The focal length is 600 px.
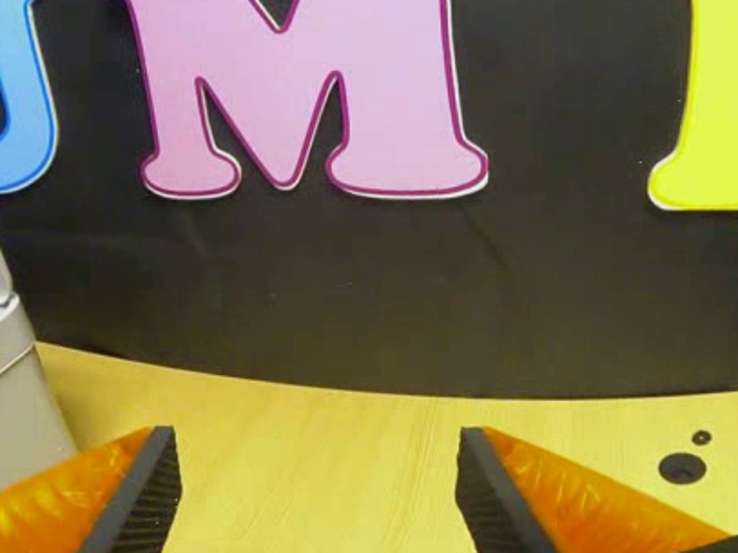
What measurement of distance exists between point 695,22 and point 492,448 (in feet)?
1.776

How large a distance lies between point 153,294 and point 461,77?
0.525 metres

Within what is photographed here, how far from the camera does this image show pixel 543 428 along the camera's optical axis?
2.277ft

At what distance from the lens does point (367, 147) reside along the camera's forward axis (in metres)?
0.598

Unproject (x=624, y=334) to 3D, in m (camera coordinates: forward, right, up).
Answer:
(0.668, 0.313, -0.087)

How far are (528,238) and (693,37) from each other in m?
0.302

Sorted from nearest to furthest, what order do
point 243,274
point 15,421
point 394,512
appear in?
point 15,421
point 394,512
point 243,274

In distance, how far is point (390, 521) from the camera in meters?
0.582

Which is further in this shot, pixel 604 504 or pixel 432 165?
pixel 432 165

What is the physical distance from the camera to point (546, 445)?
668 mm

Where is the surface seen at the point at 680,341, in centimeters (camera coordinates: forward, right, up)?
(65.7, 39.0, -10.2)

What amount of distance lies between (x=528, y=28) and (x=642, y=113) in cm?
15.1

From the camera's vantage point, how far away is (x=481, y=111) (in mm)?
558

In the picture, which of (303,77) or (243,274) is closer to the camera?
(303,77)

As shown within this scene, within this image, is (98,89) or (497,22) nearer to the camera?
(497,22)

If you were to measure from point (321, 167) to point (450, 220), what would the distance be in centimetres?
15.5

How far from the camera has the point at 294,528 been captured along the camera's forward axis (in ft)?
1.882

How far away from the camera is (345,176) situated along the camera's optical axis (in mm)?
621

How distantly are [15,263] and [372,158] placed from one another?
61.7cm

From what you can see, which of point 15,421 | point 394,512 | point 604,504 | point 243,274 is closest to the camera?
point 604,504

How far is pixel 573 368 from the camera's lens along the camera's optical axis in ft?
2.328

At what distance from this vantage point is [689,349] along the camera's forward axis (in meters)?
0.660

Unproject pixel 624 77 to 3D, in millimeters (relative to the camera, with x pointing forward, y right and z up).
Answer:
(511, 260, 213)
